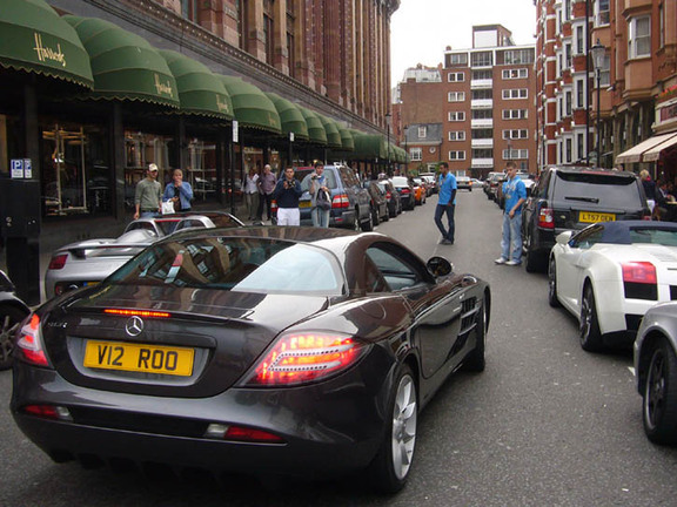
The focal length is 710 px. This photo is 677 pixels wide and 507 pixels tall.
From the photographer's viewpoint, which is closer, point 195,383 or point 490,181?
point 195,383

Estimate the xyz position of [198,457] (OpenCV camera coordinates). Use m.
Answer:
(-0.62, 0.89, 3.10)

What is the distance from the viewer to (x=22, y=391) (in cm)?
345

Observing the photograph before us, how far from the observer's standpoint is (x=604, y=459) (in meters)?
4.29

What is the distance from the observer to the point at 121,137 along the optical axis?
60.5 ft

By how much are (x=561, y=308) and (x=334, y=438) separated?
22.7ft

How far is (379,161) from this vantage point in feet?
214

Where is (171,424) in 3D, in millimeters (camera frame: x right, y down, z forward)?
(-739, 754, 3119)

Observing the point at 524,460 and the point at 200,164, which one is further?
the point at 200,164

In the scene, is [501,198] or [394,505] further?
[501,198]

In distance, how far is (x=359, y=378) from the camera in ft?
10.9

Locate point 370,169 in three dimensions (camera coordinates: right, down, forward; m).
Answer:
(3.20, -8.32, 70.07)

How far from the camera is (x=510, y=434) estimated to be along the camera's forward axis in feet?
15.4

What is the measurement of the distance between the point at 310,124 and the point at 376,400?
29760mm

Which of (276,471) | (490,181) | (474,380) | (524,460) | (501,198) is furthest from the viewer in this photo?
(490,181)

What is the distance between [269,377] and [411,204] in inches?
1275

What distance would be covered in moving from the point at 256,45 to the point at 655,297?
27126mm

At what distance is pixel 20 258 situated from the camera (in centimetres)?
902

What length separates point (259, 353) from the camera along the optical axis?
10.4ft

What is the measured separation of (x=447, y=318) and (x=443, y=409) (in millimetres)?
744

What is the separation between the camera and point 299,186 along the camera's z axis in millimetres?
15138

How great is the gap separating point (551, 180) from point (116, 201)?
36.5ft

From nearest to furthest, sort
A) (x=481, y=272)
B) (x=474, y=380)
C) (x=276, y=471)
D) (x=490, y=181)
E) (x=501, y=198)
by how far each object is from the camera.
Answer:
1. (x=276, y=471)
2. (x=474, y=380)
3. (x=481, y=272)
4. (x=501, y=198)
5. (x=490, y=181)
